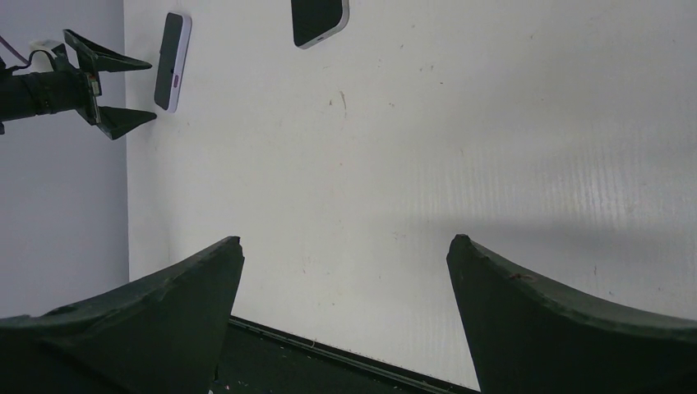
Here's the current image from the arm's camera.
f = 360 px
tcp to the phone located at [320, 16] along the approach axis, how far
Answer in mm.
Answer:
273
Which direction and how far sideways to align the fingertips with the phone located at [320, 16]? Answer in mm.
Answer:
left: 26
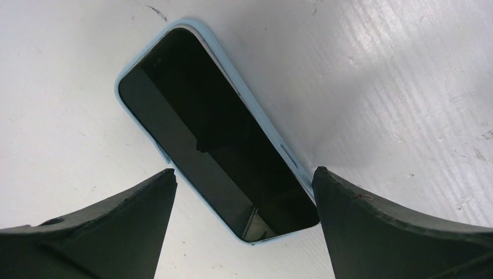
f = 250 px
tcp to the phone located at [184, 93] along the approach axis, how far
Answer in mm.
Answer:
41
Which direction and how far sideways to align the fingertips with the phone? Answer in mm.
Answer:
left: 38
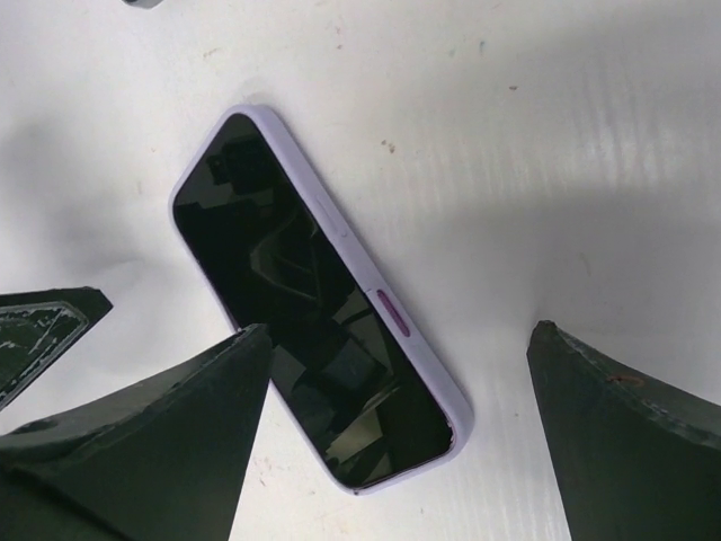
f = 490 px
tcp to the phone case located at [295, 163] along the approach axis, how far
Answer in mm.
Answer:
63
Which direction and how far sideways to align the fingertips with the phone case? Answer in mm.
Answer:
left: 40
